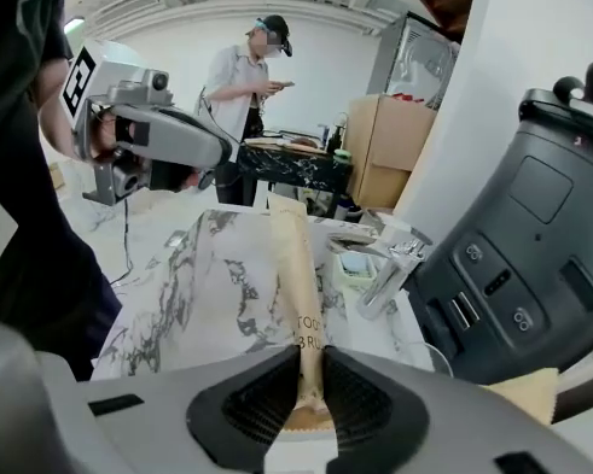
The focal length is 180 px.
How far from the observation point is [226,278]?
46.1 centimetres

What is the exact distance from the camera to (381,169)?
69.0 cm

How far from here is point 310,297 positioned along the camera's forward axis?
11.6 centimetres

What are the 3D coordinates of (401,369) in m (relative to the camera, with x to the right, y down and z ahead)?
(0.048, 0.062, 0.063)

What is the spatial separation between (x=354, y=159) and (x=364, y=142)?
12.8 cm

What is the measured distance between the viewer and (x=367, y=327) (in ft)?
0.897

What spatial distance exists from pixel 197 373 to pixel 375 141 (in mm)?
774

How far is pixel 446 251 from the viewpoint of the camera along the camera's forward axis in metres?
0.504

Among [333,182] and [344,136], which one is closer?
[333,182]

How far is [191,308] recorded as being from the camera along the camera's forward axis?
36.4cm

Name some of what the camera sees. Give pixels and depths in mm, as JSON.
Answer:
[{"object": "tan paper wrapper", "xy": [297, 280], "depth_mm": 120}, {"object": "chrome tap", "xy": [387, 280], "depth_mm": 245}]

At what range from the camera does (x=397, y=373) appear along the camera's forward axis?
0.061 metres

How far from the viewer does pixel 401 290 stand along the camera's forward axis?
0.297 metres

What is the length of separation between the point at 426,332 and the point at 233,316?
631mm

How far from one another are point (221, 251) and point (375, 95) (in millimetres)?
762

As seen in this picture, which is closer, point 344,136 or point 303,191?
point 344,136

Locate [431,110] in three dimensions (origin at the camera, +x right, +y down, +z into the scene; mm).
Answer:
(485, -490, 508)

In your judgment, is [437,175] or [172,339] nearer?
[172,339]
